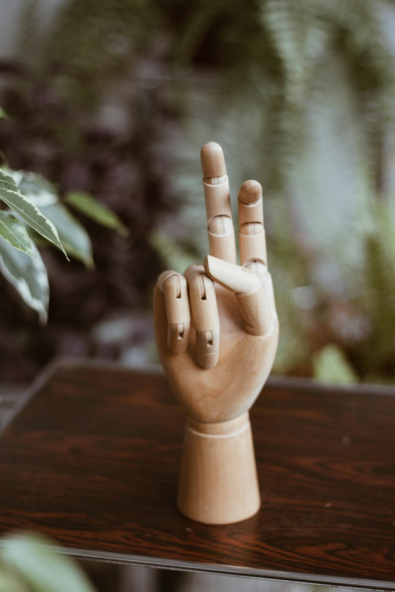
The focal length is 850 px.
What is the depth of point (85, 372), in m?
0.888
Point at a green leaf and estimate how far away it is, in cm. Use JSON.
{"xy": [71, 233], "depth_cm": 74.2}
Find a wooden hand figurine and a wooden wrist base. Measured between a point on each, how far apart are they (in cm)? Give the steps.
Wooden hand figurine: at (218, 349), depth ≈ 60.1 cm
Wooden wrist base: at (219, 472), depth ≈ 63.3 cm
Difference across the image ≈ 9.4 cm
Depth difference = 63.3 - 60.1 = 3.2 cm
Distance = √(difference across the image² + depth difference²) = √(9.4² + 3.2²) = 9.9 cm
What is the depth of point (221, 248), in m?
0.621
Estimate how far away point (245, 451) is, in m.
0.642
